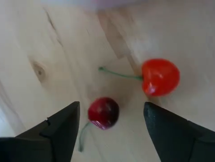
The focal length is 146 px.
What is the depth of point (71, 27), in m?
0.115
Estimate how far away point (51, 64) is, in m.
0.120
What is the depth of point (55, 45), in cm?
11.8
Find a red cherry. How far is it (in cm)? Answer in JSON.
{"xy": [160, 76], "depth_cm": 9.3}
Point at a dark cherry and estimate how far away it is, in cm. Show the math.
Position in the image: (103, 113)
Endpoints: (95, 125), (112, 99)
Apparent size = √((112 − 95)² + (125 − 99)²) = 31 px
Real size ≈ 2.2 cm
Depth = focal length × real size / apparent size = 146 × 2.2 / 31 = 10.4 cm
